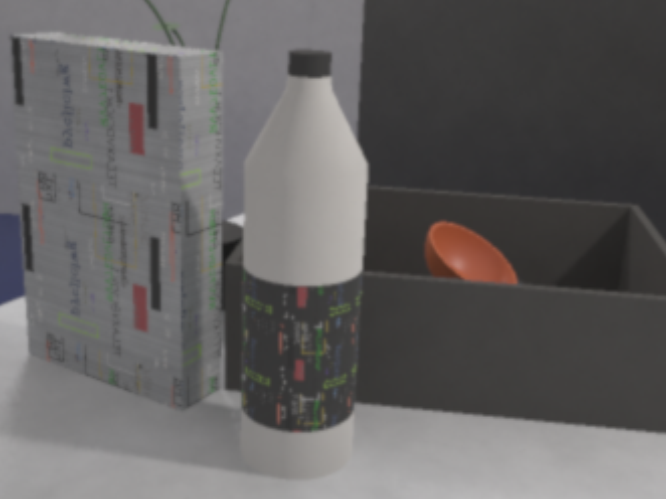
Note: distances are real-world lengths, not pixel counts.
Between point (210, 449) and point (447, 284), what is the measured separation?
23.4 cm

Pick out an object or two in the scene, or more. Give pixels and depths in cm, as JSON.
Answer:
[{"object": "box", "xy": [121, 210], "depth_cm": 74.3}, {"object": "bottle", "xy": [302, 280], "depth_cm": 62.6}, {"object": "bowl", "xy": [465, 256], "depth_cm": 90.5}]

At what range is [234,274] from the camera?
0.769 meters

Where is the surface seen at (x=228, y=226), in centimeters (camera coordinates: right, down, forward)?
(-11.5, -2.6, 99.1)

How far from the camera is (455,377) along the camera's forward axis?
2.539ft

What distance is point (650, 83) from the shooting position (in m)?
1.339

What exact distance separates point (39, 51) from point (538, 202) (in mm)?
557

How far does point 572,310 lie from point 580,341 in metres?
0.028

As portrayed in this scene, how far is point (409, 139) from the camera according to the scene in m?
1.565

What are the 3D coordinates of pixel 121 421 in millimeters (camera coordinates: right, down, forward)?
(-175, 142, 746)

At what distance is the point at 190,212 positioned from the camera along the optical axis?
0.719 meters

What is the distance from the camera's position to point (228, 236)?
3.141 feet

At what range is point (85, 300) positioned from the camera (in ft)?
2.607

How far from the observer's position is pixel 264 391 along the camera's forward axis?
661 millimetres
